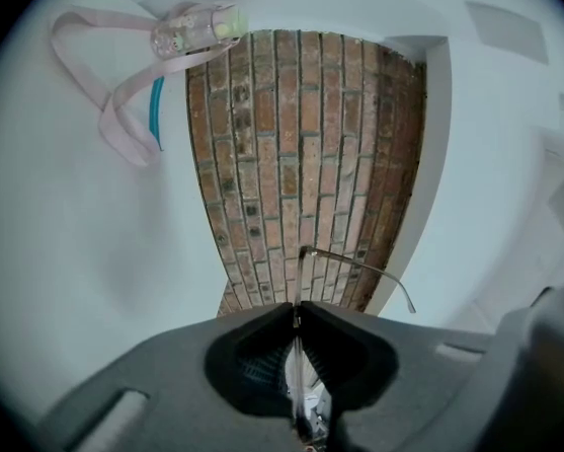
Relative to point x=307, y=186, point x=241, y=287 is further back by 8 in.
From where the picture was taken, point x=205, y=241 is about 18 in away.
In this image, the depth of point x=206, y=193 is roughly 18 in.
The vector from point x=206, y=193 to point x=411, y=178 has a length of 27 in.
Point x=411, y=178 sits 17 in from the camera.
